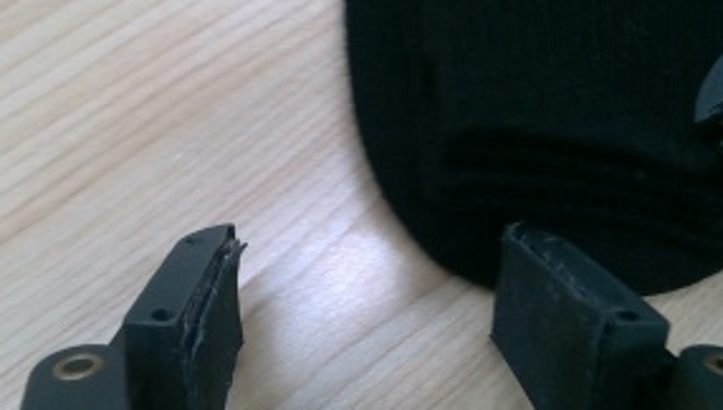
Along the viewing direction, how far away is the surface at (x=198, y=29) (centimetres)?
~14 cm
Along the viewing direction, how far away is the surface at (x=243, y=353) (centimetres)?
~11 cm
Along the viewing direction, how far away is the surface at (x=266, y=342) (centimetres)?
~11 cm
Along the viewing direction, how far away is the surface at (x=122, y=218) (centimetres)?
~12 cm
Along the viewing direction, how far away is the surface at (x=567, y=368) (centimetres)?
~8 cm
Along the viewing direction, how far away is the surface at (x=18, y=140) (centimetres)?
~13 cm
